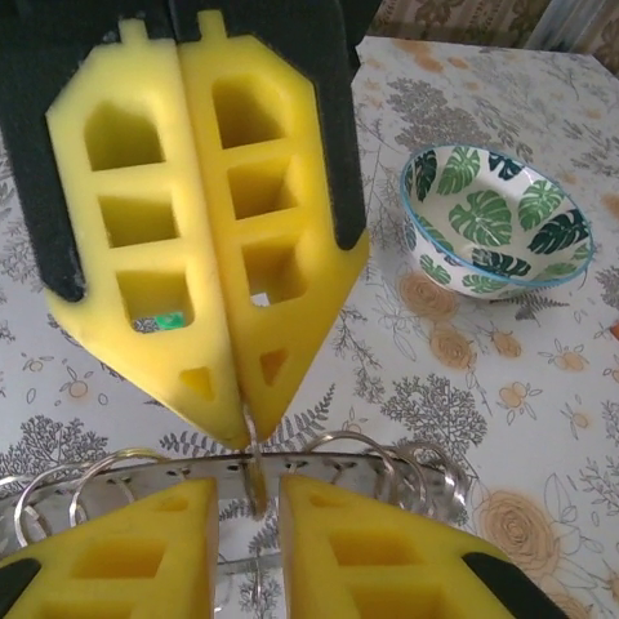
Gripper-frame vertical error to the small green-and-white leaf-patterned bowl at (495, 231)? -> Shift 2.8 cm down.
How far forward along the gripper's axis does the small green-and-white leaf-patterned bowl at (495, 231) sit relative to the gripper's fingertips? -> Looks like 27.3 cm.
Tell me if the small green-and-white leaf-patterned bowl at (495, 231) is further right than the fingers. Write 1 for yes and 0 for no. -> 1
